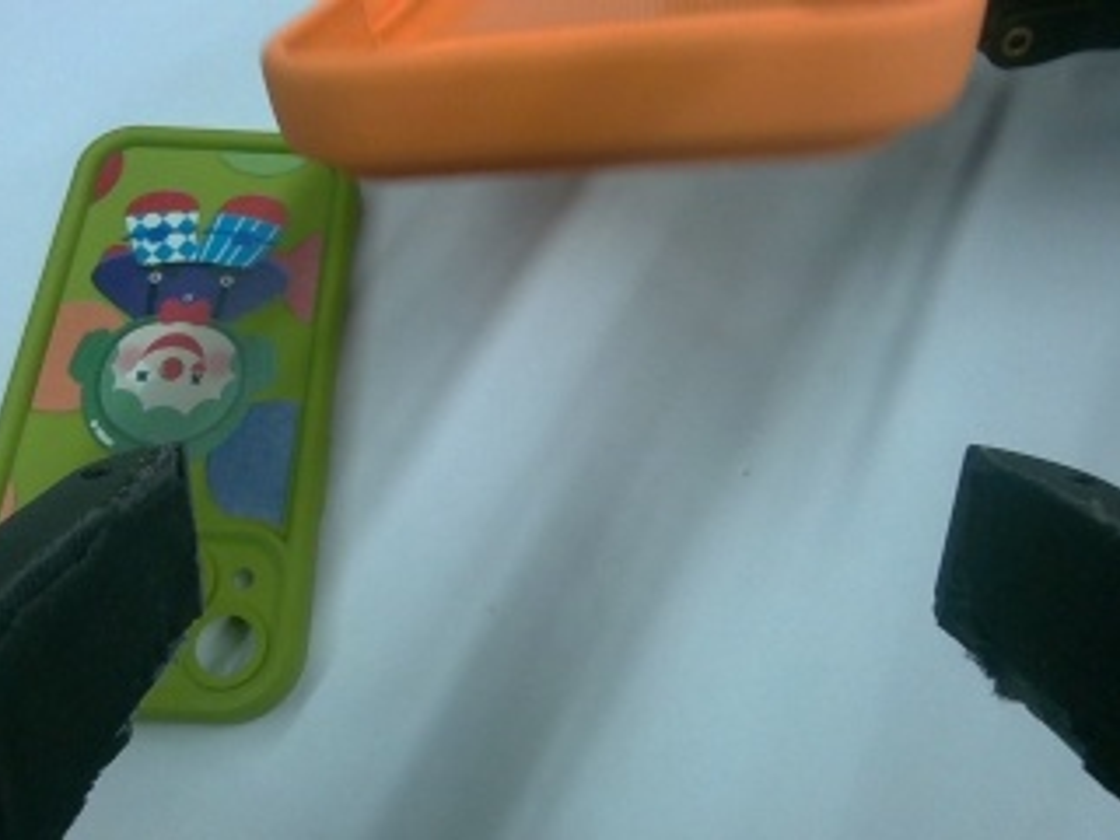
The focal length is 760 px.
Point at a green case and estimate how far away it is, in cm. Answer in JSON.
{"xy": [187, 309], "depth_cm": 19.0}
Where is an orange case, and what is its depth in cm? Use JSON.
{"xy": [421, 85], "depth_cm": 13.1}
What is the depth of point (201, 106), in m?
0.230
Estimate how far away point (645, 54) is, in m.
0.121
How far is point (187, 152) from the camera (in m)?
0.208
